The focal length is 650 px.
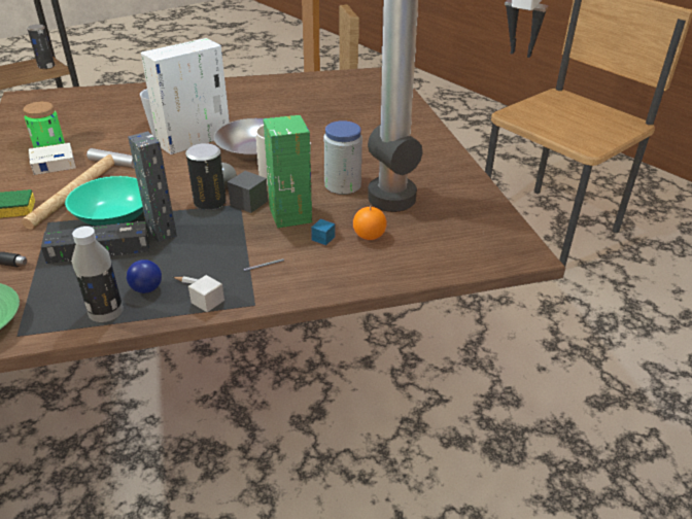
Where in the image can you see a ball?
[143, 276]

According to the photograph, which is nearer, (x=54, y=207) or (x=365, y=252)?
(x=365, y=252)

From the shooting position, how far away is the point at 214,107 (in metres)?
1.551

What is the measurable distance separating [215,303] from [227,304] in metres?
0.020

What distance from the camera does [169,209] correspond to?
1.231 m

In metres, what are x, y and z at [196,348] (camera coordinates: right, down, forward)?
(-0.447, 0.266, 1.968)

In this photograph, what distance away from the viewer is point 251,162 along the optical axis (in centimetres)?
151.3

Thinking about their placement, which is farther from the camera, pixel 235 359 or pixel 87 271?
pixel 235 359

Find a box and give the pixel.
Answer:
(186, 93)

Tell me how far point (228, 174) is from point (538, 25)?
0.708 metres

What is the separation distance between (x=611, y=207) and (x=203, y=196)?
75.31 inches

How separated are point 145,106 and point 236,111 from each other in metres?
0.261

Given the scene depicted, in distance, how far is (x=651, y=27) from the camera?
208.0 cm

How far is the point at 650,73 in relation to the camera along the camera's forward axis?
2.142 meters

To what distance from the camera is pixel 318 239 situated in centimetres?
125.3

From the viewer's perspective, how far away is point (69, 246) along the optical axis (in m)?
1.188

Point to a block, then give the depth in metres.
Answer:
(323, 232), 1.235 metres

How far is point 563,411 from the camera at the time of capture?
1.773 meters

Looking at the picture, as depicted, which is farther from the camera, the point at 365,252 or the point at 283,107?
the point at 283,107

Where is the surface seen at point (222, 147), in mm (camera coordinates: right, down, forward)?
(-276, -252, 1478)
